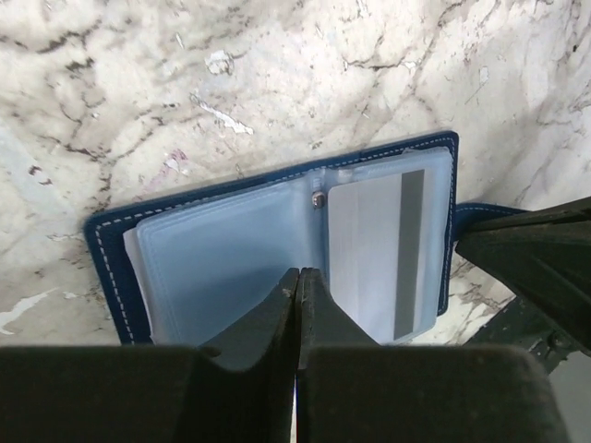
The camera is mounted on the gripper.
Q: what depth is the surface at (56, 190) at
A: Somewhere near 117 millimetres.
Q: what depth is the surface at (272, 255) at
A: Somewhere near 149 millimetres.
Q: what depth is the surface at (463, 235) at
A: Somewhere near 201 millimetres.
Q: what depth is the surface at (319, 290) at
A: Somewhere near 116 millimetres.
